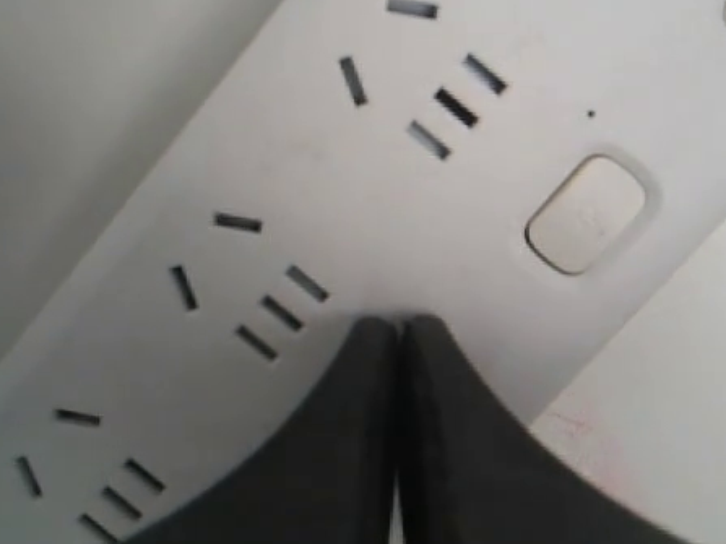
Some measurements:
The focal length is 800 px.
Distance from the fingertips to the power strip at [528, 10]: six centimetres.
